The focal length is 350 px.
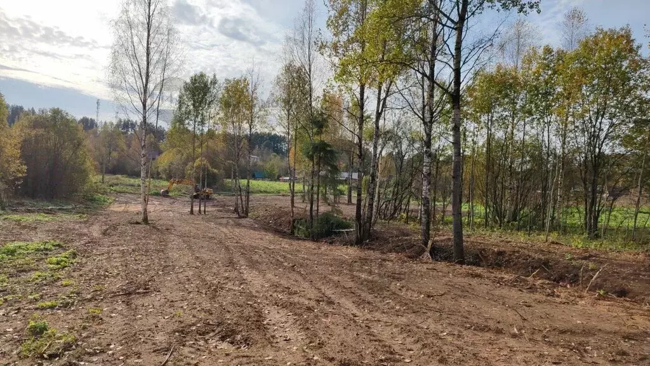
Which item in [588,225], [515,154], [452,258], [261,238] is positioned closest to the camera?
[452,258]

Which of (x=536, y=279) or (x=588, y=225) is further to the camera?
(x=588, y=225)

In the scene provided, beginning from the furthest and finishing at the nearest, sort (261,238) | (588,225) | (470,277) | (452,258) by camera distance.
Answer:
(588,225)
(261,238)
(452,258)
(470,277)

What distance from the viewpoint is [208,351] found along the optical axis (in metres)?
4.52

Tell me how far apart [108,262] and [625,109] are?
71.3 ft

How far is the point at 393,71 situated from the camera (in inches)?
428

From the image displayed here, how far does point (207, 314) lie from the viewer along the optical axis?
18.7ft

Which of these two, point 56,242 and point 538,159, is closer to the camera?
point 56,242

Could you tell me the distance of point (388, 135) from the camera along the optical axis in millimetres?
24016

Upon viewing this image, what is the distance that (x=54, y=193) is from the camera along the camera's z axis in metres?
28.0

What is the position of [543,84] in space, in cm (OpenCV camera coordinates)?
(1172, -527, 1873)

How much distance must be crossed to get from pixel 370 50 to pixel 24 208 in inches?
917

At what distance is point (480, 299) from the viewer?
6.36 m

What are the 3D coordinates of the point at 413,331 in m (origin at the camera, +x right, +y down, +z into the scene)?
(1.27, 2.12, 4.98)

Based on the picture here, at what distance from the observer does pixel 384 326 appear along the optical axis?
5.20 meters

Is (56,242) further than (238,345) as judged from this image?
Yes

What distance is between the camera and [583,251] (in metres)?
9.98

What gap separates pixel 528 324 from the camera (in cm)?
517

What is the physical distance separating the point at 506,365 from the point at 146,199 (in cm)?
1931

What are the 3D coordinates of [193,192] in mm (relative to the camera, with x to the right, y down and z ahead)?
(-10273, 767, 27188)

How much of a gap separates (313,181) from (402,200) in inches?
387

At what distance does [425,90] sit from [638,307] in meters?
11.4

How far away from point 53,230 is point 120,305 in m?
10.3
